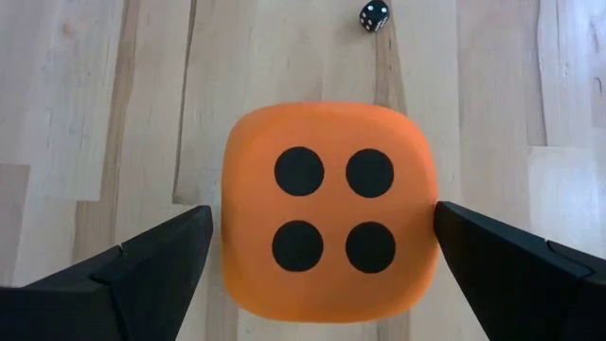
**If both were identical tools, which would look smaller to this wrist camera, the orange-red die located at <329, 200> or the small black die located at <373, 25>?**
the small black die

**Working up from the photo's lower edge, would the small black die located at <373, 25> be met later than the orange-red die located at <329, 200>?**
yes

